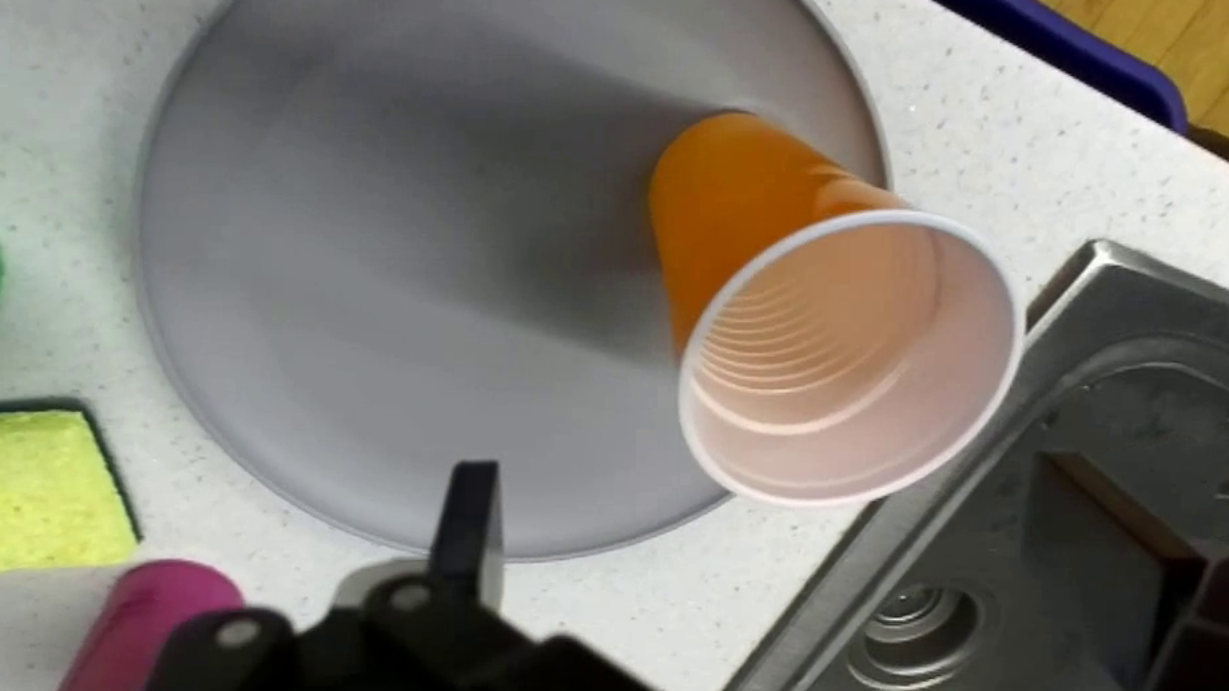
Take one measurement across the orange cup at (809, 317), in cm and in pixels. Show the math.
Physical size ≈ 8.7 cm
Opposite edges: (721, 483), (878, 189)
Apparent size = √((878 − 721)² + (483 − 189)²) = 333 px
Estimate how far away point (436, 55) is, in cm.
31.1
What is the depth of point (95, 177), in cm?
32.3
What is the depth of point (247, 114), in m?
0.311
